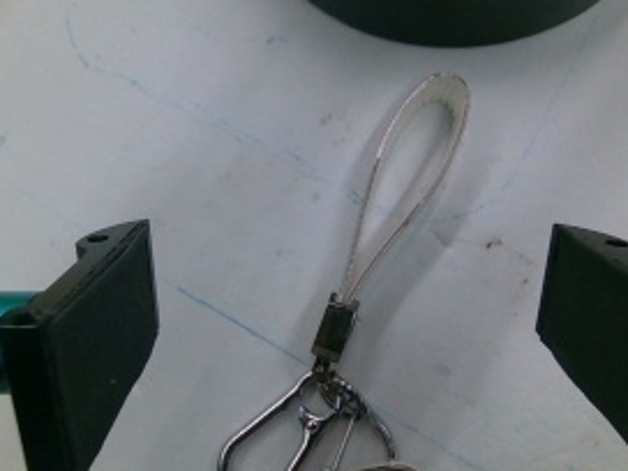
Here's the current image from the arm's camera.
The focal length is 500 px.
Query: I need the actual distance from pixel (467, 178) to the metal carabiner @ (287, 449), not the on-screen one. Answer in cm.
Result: about 10.1 centimeters
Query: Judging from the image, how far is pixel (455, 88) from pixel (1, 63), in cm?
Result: about 16.5 centimeters
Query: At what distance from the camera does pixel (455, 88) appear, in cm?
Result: about 16.6 centimeters
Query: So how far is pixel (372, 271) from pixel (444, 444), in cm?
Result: about 5.5 centimeters
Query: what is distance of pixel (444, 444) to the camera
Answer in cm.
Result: about 15.0 centimeters
